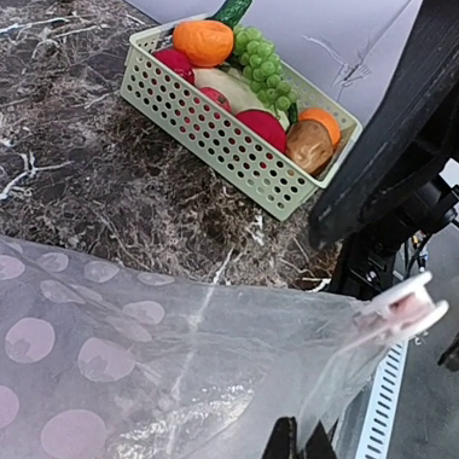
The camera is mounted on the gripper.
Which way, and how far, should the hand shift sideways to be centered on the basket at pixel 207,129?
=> left 9.8cm
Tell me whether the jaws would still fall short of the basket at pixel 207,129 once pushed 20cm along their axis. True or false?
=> true
